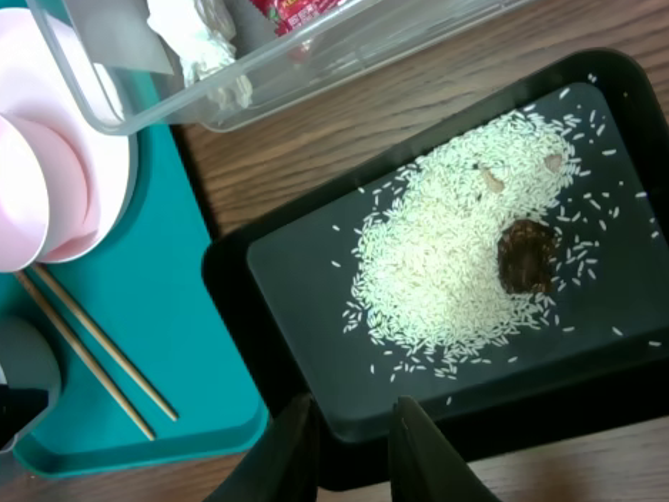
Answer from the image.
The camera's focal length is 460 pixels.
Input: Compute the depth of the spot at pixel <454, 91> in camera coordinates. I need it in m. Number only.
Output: 0.268
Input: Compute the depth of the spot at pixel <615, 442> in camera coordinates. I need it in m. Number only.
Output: 0.278
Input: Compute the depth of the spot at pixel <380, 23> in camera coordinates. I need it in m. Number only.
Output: 0.268
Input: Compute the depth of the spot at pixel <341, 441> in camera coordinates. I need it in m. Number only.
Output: 0.340
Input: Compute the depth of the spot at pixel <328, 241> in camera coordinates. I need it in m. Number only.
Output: 0.310
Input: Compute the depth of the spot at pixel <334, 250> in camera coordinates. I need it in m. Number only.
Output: 0.310
